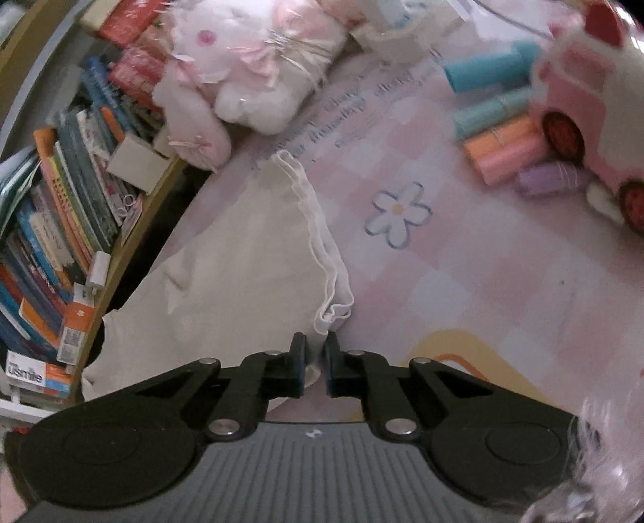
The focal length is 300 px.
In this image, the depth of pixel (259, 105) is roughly 22.4 cm.
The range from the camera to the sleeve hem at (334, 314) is 16.1 cm.
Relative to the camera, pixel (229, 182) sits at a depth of 29.4 cm.
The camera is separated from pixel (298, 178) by 20.7 cm.
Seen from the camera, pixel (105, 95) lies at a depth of 26.6 cm.
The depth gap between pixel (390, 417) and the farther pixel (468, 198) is 8.6 cm.
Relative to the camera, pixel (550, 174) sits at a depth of 10.6 cm.
